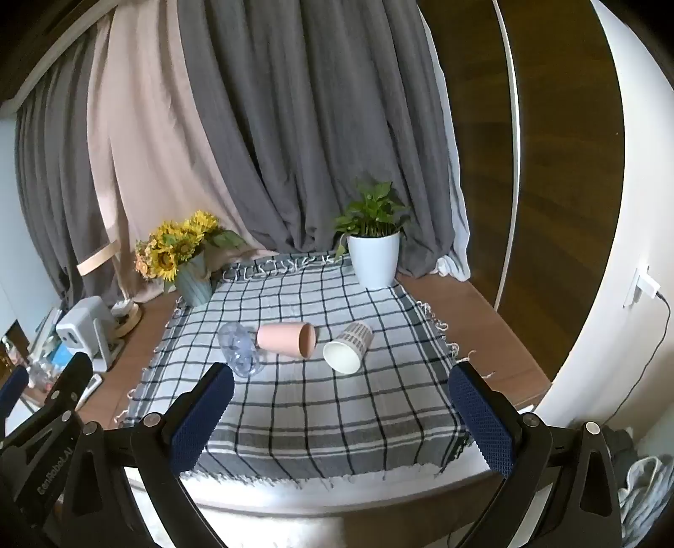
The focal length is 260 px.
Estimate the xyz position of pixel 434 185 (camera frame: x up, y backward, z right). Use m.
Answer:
(0.265, -0.595, 0.240)

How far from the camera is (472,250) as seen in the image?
0.648 meters

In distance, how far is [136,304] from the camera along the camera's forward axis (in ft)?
2.410

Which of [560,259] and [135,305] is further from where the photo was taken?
[135,305]

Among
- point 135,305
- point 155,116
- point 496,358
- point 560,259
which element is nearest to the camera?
point 560,259

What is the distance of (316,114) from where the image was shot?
57.9cm

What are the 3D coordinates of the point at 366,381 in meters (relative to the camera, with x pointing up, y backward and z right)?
(-0.167, -0.449, 0.047)

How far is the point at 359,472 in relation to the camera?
376 millimetres

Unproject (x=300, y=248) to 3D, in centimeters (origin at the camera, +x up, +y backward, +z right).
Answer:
(13.5, -84.0, -13.2)

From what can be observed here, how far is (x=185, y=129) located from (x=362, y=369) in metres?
0.827

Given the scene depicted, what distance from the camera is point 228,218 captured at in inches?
29.98

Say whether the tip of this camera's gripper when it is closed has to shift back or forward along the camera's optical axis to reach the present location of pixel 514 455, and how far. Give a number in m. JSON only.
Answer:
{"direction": "back", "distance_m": 0.077}

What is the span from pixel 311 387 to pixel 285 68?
2.655 ft

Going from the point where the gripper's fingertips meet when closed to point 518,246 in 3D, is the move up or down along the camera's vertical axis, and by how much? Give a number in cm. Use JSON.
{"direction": "up", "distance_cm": 12.7}

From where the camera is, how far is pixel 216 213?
732mm

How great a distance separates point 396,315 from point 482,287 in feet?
0.853

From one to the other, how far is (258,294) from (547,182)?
0.776 metres

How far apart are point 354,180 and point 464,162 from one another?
317 mm

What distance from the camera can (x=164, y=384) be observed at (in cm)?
46.2

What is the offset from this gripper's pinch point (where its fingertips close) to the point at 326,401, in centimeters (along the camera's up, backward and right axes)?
(-15.9, -29.2, -2.6)

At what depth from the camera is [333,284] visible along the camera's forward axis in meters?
0.749

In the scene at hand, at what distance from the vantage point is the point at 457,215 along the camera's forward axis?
65.7cm

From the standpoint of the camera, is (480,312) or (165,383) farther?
(480,312)

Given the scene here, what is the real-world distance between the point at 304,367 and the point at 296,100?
65.1 cm

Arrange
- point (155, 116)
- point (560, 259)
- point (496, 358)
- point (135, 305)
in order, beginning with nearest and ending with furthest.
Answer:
point (560, 259)
point (496, 358)
point (155, 116)
point (135, 305)

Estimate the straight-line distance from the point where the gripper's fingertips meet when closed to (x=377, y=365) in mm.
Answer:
372

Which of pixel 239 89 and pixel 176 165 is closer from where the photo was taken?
pixel 239 89
